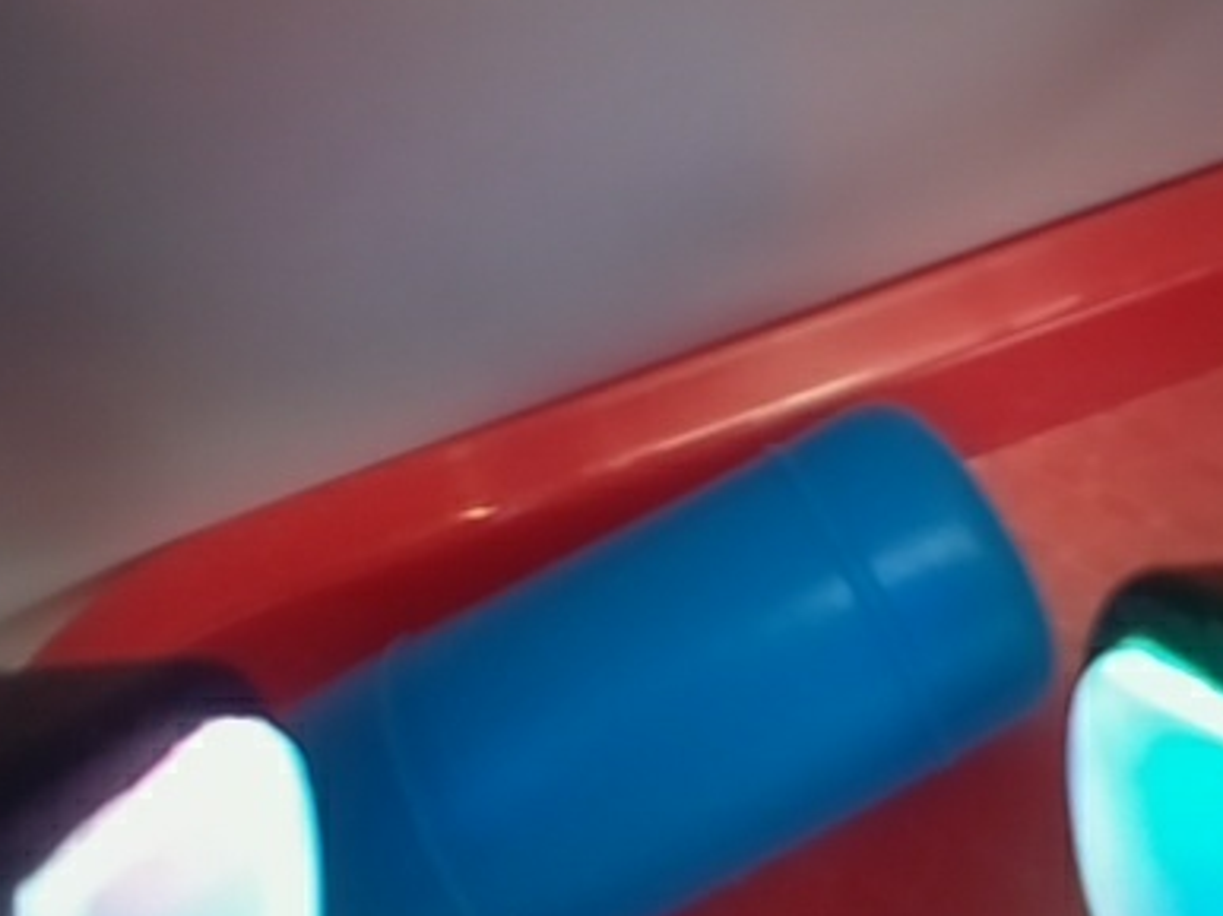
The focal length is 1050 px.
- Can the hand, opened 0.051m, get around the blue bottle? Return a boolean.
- True
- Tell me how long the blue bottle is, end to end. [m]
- 0.065m
